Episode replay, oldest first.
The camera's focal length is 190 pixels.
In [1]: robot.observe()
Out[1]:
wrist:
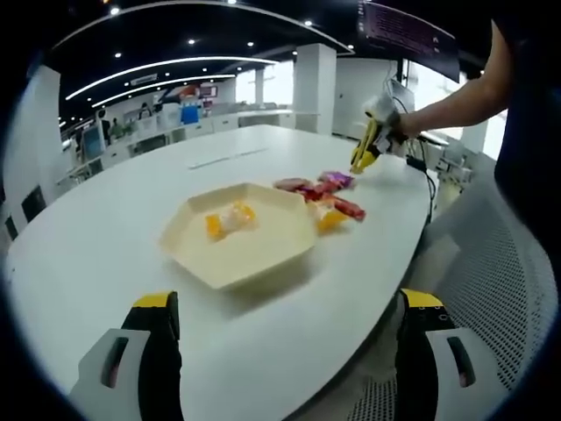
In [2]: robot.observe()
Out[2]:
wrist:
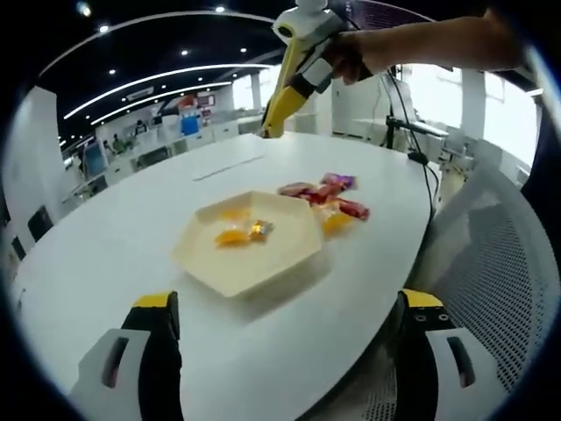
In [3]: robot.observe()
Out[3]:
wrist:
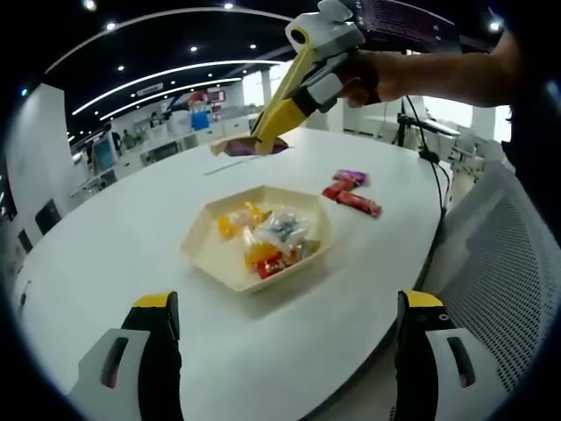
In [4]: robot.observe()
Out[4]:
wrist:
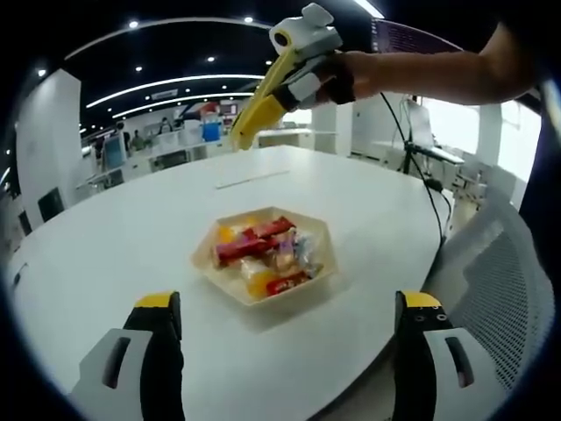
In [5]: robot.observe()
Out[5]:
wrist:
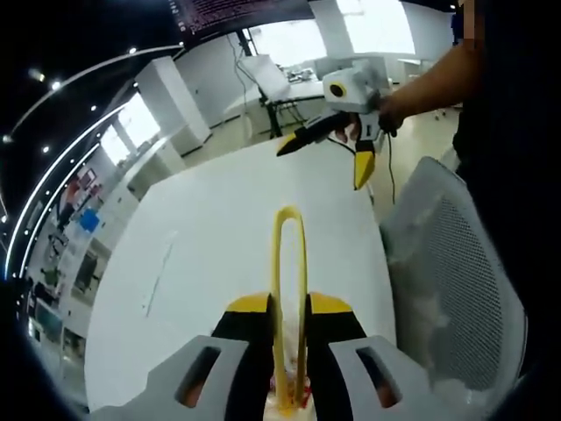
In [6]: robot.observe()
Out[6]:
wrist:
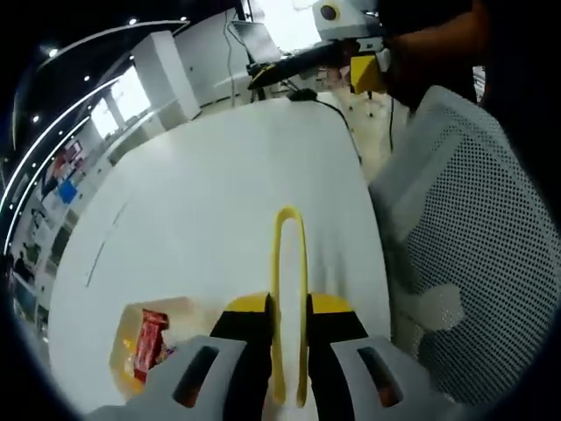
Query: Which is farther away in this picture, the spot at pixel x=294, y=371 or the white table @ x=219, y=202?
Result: The white table @ x=219, y=202.
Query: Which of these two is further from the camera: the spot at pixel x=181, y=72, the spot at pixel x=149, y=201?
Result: The spot at pixel x=181, y=72.
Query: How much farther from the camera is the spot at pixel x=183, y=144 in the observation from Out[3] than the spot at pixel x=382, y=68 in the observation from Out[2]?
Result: 239.8 centimeters.
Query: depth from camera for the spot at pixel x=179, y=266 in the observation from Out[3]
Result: 23.1 centimeters.
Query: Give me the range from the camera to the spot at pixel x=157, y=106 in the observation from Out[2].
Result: 404.5 centimeters.
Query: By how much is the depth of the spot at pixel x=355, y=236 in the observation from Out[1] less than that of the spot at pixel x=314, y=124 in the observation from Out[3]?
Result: 342.1 centimeters.
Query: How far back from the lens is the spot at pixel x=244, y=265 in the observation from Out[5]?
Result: 37.5 centimeters.
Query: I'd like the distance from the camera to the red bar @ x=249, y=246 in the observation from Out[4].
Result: 24.6 centimeters.
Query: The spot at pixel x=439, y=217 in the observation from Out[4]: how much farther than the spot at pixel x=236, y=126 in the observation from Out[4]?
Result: 19.2 centimeters.
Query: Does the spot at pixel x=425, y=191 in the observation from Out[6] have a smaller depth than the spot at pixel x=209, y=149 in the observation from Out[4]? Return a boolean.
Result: True
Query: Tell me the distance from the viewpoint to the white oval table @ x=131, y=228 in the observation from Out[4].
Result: 34.9 centimeters.
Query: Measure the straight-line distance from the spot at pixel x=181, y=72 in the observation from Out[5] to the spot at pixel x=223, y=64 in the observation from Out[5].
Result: 123.3 centimeters.
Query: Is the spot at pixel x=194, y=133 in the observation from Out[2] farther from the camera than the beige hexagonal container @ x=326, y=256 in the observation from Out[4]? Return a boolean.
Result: True
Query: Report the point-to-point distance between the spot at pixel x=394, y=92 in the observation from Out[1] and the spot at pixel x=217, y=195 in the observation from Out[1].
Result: 95.3 centimeters.
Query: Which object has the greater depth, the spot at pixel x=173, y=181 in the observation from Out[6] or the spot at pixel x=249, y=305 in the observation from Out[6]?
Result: The spot at pixel x=173, y=181 in the observation from Out[6].
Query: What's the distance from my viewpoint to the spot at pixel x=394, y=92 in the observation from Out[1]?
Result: 66.8 centimeters.
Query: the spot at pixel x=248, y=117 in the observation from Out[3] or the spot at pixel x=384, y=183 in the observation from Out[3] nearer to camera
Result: The spot at pixel x=384, y=183 in the observation from Out[3].
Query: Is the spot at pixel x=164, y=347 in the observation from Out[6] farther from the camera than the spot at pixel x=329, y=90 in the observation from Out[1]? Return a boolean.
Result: False
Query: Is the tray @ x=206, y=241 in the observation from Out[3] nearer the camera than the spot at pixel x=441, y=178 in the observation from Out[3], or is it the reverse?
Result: The tray @ x=206, y=241 in the observation from Out[3].
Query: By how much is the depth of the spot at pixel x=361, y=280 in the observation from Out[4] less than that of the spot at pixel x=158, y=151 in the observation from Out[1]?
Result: 55.8 centimeters.
